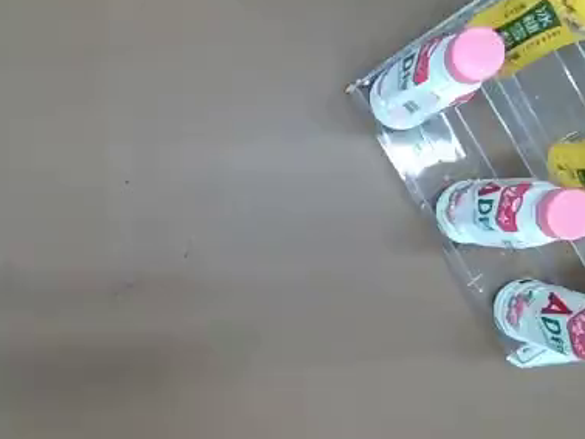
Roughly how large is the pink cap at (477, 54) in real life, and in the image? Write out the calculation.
Physical span ≈ 4.1 cm
Edge pixels: (446, 54), (503, 54)
Span in the image = 503 - 446 = 57 px
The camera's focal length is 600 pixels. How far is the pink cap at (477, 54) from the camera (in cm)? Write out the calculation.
Depth = focal length · physical span / span in the image = 600 · 4.1 / 57 = 43.2 cm
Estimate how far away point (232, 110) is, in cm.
63.9
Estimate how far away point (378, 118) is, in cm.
62.1
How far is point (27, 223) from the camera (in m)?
0.646
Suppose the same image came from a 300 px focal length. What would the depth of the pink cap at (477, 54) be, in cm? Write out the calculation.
Depth = focal length · physical span / span in the image = 300 · 4.1 / 57 = 21.6 cm
